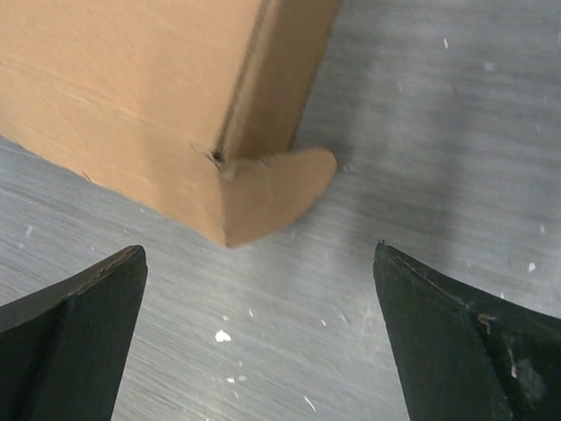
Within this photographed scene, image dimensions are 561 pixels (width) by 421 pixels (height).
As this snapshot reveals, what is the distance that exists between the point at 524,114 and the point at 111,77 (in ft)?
0.602

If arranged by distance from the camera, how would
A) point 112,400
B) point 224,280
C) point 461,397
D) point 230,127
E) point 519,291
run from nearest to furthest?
point 461,397
point 112,400
point 230,127
point 519,291
point 224,280

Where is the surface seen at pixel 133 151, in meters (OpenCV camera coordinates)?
(-0.068, -0.028, 0.179)

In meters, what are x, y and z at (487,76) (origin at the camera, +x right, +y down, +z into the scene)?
(0.092, -0.059, 0.178)

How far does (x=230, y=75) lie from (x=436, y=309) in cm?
11.0

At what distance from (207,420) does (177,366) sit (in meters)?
0.040

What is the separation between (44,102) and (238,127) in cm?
11.6

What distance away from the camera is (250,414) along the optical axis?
0.245 metres

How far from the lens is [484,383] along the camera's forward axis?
7.8 centimetres

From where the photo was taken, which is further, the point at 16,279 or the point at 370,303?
the point at 16,279

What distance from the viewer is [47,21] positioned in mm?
185

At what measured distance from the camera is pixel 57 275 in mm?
297

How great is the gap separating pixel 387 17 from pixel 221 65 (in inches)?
3.57

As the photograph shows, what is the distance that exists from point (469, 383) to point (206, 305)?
187 mm

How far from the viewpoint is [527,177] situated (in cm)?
17.7

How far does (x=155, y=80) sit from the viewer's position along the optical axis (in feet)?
0.542

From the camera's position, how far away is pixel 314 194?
18.7 cm

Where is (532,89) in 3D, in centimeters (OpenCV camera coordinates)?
(10.8, -5.2, 17.2)

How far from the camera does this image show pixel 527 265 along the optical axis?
0.592 feet

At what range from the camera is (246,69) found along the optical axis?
151 millimetres

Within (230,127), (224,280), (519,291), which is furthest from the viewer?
(224,280)

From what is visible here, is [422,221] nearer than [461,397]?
No

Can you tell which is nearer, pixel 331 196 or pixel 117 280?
pixel 117 280
